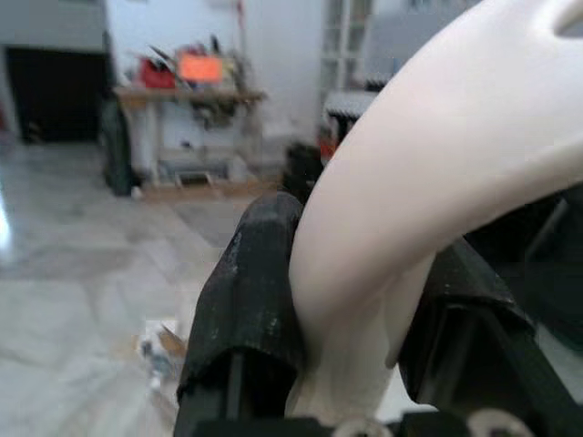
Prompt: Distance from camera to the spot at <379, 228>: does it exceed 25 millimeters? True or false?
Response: true

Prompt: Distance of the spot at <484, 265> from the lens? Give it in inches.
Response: The depth is 2.8 inches.

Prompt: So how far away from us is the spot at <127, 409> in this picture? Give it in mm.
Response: I'd say 986 millimeters.

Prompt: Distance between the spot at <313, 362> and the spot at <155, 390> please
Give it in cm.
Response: approx 116.6 centimeters

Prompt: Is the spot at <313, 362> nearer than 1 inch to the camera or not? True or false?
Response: false

